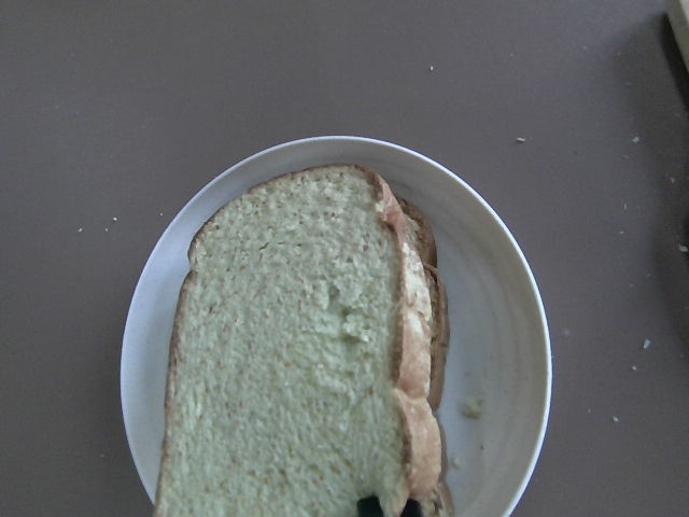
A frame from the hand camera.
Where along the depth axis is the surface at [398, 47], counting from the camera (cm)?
25.6 centimetres

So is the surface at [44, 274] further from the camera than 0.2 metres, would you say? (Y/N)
Y

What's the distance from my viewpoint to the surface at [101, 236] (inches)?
12.1 inches

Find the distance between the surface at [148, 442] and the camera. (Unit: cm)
24.2 centimetres

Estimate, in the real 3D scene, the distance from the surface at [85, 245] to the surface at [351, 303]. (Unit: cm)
21.0 centimetres

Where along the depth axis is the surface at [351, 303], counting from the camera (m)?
0.185 metres

